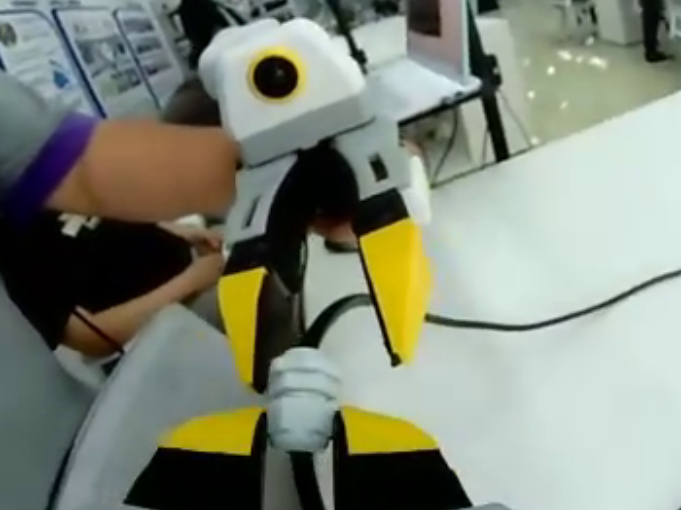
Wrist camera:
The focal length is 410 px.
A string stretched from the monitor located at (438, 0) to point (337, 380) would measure 678 millimeters.
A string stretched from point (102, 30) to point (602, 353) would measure 3219 millimeters.
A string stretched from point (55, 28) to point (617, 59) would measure 4347 millimeters.
